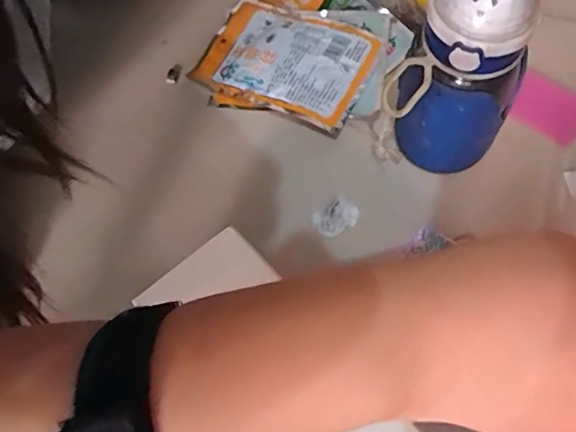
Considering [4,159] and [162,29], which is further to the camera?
[162,29]

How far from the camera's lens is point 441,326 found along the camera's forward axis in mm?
162

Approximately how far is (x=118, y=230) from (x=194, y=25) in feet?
0.90

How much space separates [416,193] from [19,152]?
31.2 cm

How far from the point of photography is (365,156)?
478mm

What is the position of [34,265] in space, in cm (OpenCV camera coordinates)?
(-17.0, 3.3, 35.9)

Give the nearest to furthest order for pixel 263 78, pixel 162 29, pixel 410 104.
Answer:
pixel 410 104
pixel 263 78
pixel 162 29

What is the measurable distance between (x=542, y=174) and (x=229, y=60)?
328mm

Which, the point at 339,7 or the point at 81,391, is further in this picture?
the point at 339,7

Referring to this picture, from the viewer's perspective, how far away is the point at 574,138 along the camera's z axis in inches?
18.14

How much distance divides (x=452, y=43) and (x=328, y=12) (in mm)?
240

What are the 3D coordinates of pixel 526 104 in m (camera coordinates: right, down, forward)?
(0.239, -0.112, 0.485)

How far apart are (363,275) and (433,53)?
241mm

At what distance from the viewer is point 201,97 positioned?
0.53m

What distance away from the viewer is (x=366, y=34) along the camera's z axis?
50.5 cm

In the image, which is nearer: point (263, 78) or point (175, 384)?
point (175, 384)

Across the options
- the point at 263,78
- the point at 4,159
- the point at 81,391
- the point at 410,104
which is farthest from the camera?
the point at 263,78

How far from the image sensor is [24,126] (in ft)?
0.93

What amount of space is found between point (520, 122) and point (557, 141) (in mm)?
39

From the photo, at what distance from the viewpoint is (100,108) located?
1.683 feet

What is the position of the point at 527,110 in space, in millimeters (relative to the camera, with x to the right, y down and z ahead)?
(239, -106, 481)

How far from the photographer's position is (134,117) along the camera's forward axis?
0.51m

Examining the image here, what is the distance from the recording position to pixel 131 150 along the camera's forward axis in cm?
48.9
